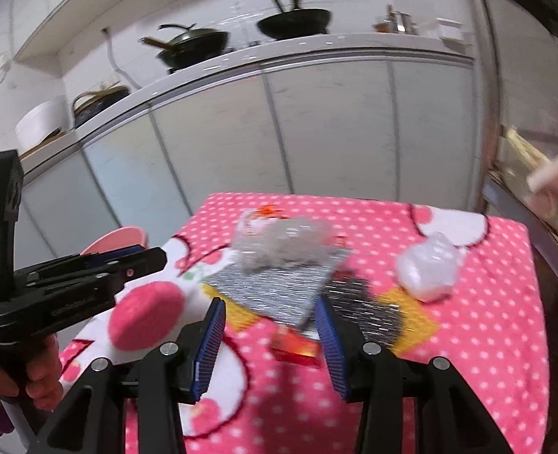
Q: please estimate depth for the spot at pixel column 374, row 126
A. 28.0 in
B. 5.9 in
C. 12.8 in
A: A
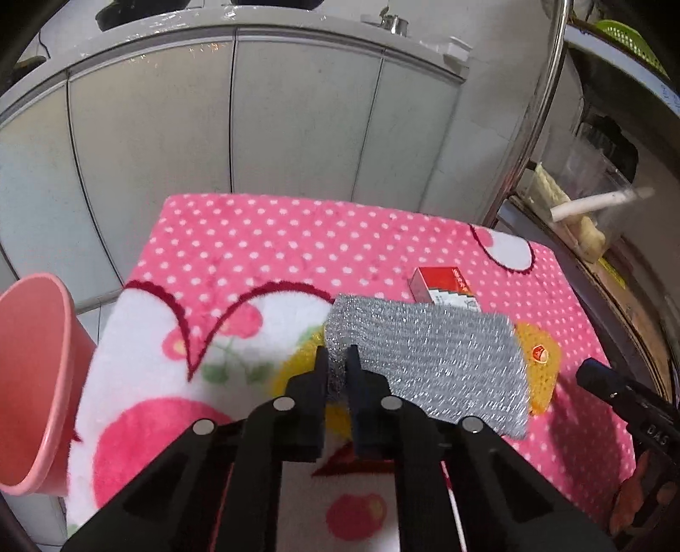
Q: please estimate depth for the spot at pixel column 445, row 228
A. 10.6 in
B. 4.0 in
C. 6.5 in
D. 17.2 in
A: A
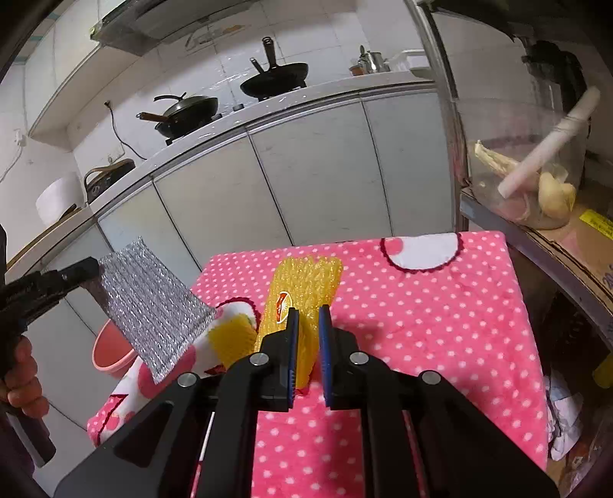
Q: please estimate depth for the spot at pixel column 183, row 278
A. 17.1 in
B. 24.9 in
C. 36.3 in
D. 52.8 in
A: C
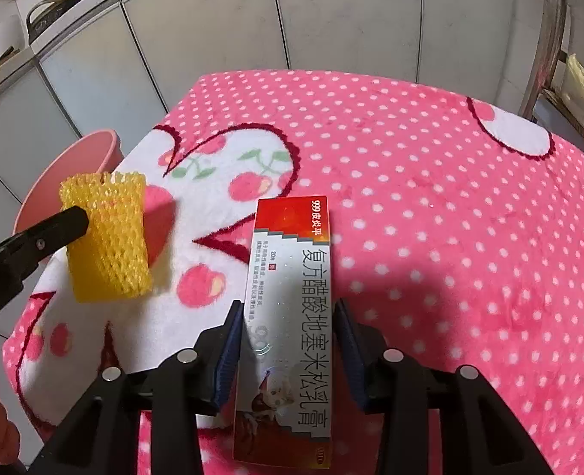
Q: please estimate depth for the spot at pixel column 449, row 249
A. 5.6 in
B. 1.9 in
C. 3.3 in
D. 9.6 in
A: A
